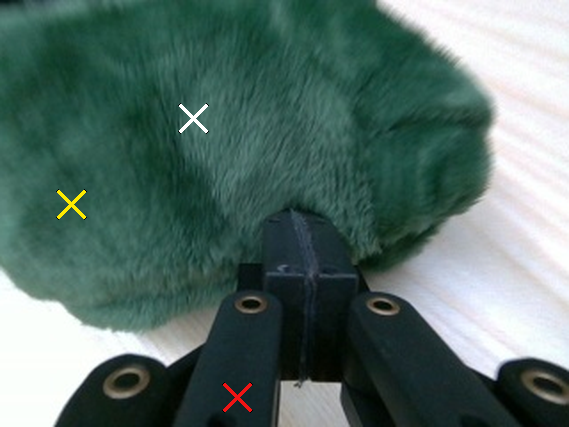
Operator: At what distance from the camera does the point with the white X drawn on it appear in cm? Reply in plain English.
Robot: About 10.9 cm.
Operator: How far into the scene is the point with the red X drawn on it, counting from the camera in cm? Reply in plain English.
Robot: It's 5.0 cm away.
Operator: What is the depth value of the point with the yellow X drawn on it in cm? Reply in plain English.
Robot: It's roughly 10.1 cm from the lens.
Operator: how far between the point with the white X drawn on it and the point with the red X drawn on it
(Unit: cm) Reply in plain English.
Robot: Best guess: 8.1 cm.
